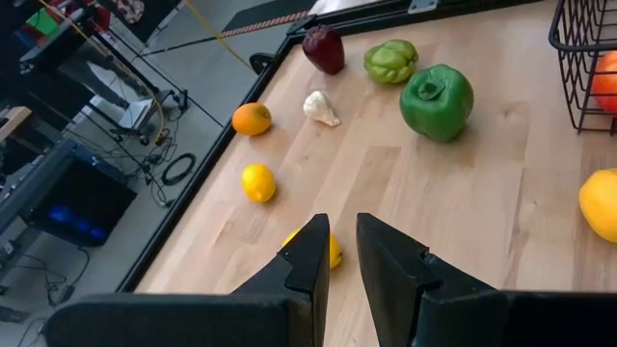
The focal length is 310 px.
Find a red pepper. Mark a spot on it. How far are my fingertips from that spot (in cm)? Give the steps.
Where the fingertips would meet: at (340, 231), depth ≈ 11.0 cm
Red pepper: at (322, 43), depth ≈ 54.8 cm
Ahead = object depth - fingertip depth = 54.8 - 11.0 = 43.8 cm
Right of the fingertips ≈ 1.0 cm
Down from the fingertips ≈ -25.3 cm
Straight-line distance = √(ahead² + right² + down²) = √(43.8² + 1.0² + (-25.3)²) = 50.6 cm
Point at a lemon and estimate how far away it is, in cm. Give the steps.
Location: (257, 176)
Edge pixels: (258, 164), (258, 201)
Size in the image = 201 - 164 = 37 px
Real size ≈ 5.7 cm
Depth = focal length · real size / size in the image = 310 · 5.7 / 37 = 47.8 cm
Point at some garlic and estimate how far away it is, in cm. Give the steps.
Location: (318, 105)
Edge pixels: (310, 94), (326, 123)
Size in the image = √((326 - 310)² + (123 - 94)²) = 33 px
Real size ≈ 5.3 cm
Depth = focal length · real size / size in the image = 310 · 5.3 / 33 = 49.8 cm
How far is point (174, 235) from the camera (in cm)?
53.5
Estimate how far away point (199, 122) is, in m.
2.742
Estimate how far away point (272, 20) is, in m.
3.502
